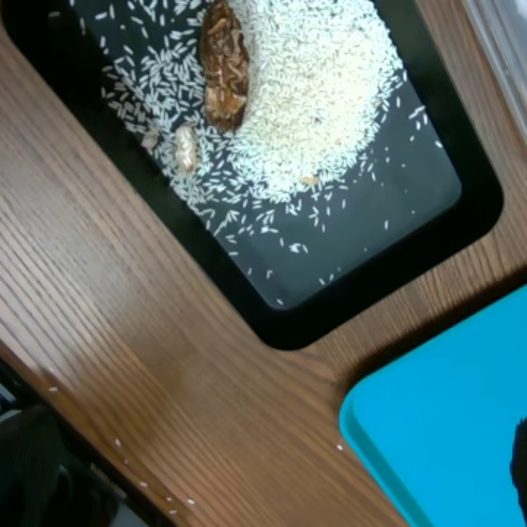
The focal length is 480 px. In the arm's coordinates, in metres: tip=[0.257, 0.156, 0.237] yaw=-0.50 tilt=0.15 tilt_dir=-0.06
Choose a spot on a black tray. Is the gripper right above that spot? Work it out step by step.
Black tray: pixel (438, 202)
Spot straight below the gripper: (240, 177)
Gap right in the image ~ 0.139 m
Gap up in the image ~ -0.021 m
Image right, in the arm's axes = (cos(yaw), sin(yaw)) = (cos(-0.50), sin(-0.50)) = (0.878, -0.479)
Image up, in the arm's axes = (-sin(yaw), cos(yaw)) = (0.479, 0.878)
Move = gap right * image right + gap up * image up = 0.139 * (0.878, -0.479) + (-0.021) * (0.479, 0.878) = (0.112, -0.085) m
New position = tip + move = (0.257, 0.156) + (0.112, -0.085) = (0.369, 0.071) m
Distance to move = sqrt(0.112**2 + (-0.085)**2) = 0.141 m
Lined up (within 0.02 m)? 0.141 >= 0.02, so no
